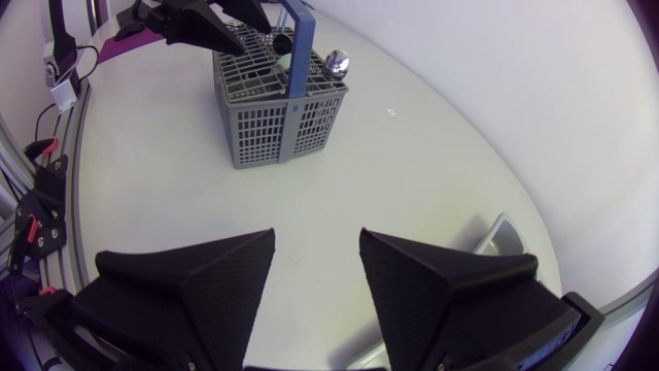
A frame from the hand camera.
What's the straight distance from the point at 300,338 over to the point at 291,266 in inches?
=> About 3.4 in
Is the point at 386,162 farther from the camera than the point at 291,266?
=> Yes
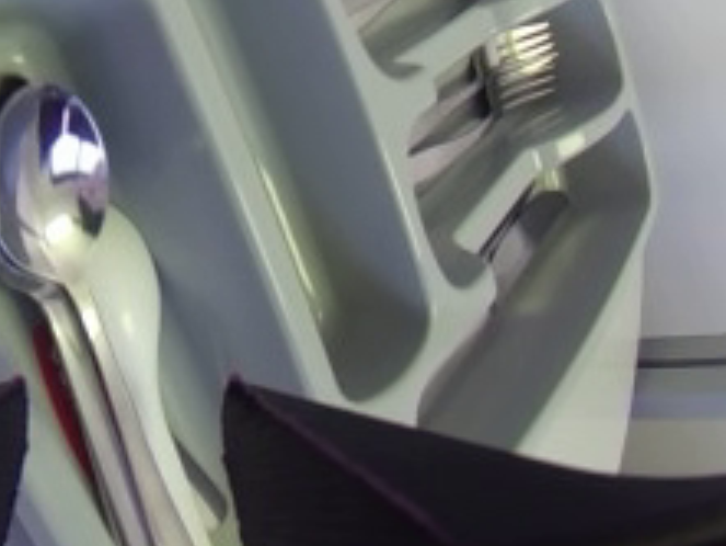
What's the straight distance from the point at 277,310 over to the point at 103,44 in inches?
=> About 2.8 in
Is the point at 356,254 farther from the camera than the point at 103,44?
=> Yes
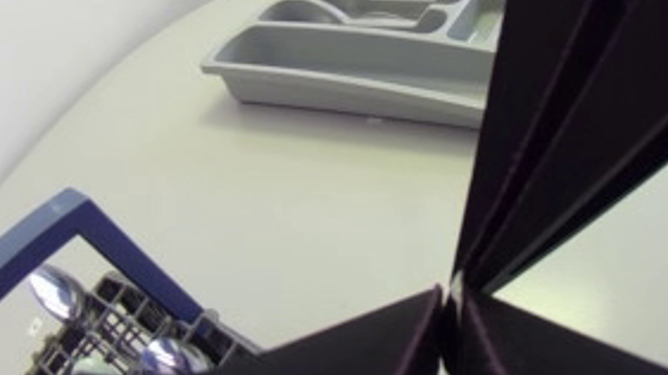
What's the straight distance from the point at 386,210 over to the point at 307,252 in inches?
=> About 2.7 in
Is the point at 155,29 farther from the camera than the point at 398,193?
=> Yes
